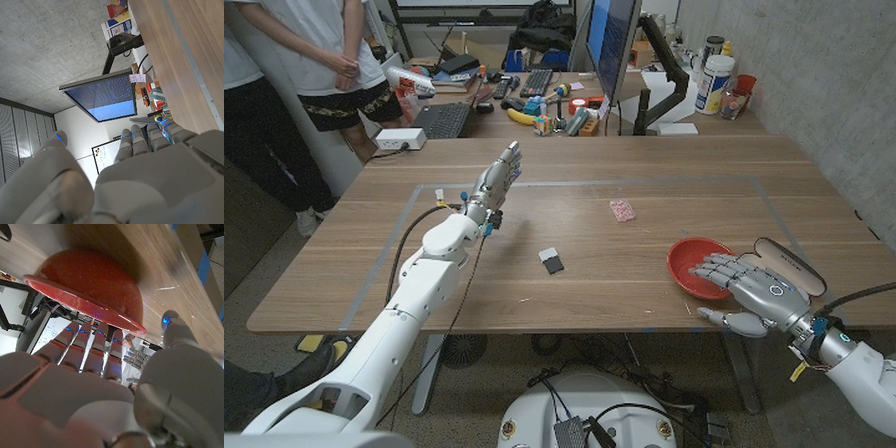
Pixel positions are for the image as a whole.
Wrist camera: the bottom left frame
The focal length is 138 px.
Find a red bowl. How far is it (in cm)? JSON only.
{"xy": [89, 283], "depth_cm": 12.1}
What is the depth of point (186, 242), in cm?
10.2
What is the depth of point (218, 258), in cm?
124.1
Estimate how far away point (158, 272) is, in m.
0.142
